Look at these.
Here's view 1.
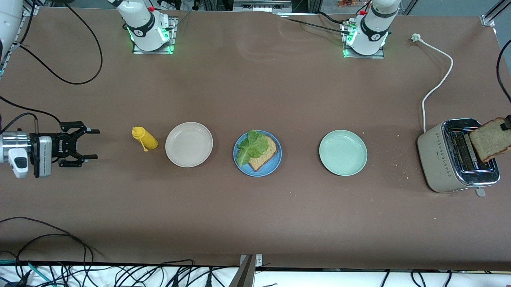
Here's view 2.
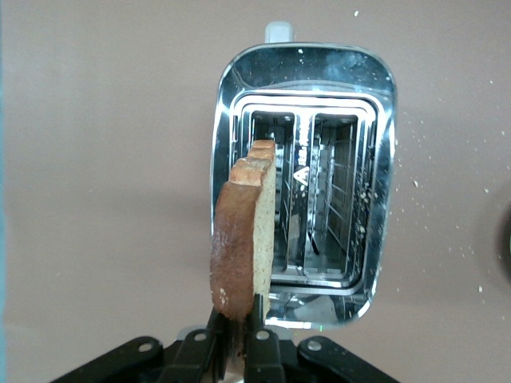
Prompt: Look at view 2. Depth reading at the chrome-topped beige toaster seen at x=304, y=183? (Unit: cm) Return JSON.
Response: {"result_cm": 25.8}

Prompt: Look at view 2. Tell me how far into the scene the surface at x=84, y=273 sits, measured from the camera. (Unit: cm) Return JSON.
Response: {"result_cm": 47.7}

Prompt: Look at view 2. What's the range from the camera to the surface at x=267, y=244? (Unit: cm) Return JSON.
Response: {"result_cm": 17.4}

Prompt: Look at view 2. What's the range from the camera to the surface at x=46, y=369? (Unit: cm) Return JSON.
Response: {"result_cm": 50.8}

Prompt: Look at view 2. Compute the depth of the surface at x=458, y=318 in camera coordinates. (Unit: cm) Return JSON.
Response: {"result_cm": 45.8}

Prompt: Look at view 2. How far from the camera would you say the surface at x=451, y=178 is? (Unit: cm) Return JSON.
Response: {"result_cm": 42.8}

